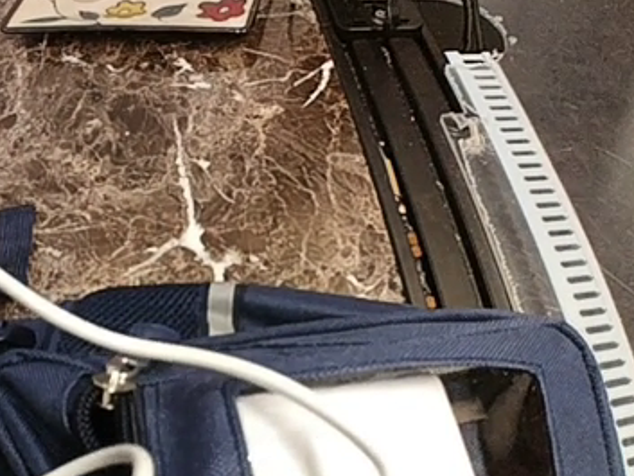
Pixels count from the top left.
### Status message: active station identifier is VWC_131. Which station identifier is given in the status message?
VWC_131

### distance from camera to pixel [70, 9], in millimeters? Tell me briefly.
Pixel [70, 9] sits about 464 mm away.

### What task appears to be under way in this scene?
The task is not clear, but it may involve handling the blue bag or the white cable.

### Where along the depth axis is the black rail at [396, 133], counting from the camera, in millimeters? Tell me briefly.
Depth: 403 mm.

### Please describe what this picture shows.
The picture shows a navy blue bag with a clear window and a white cable across it, resting by a brown marbled surface with dark strips and a pale slotted strip on the right.

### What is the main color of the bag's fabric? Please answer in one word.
Navy

